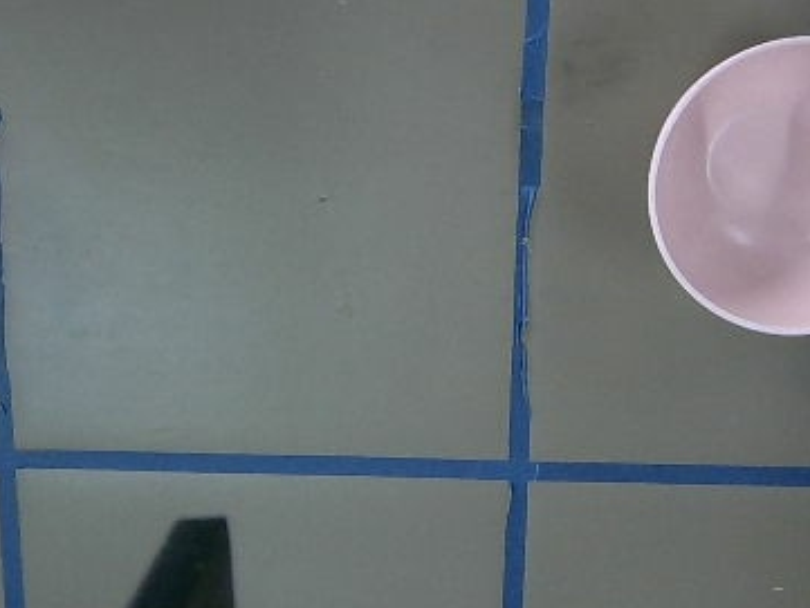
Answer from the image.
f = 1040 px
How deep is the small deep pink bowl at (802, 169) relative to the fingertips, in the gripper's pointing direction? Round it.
That'd be 30 cm.
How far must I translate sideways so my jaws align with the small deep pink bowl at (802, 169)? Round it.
13 cm right, more or less.
